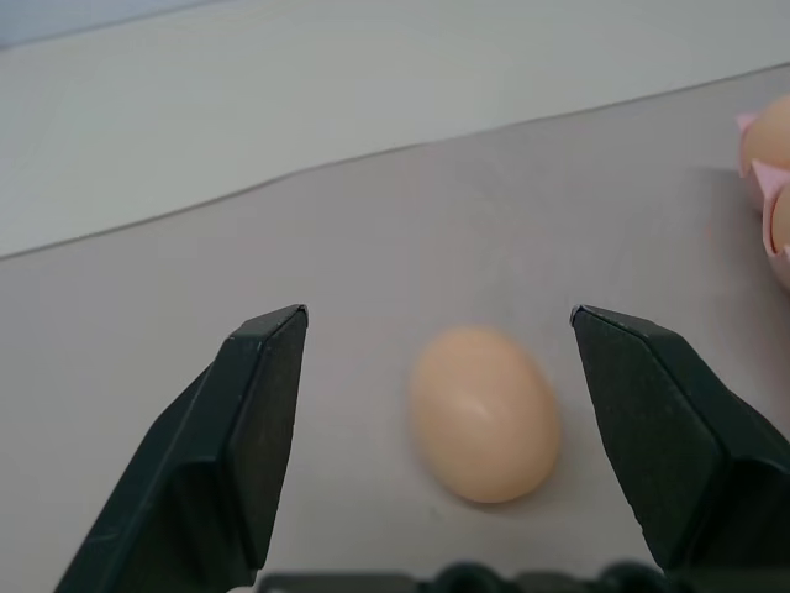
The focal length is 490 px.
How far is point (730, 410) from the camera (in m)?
0.064
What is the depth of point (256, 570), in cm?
7.0
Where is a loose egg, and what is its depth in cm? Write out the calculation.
Position in the image: (484, 412)
Endpoints: (484, 328), (484, 503)
Apparent span = 503 - 328 = 175 px
Actual span ≈ 4.7 cm
Depth = focal length × actual span / apparent span = 490 × 4.7 / 175 = 13.2 cm
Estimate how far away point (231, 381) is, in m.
0.068
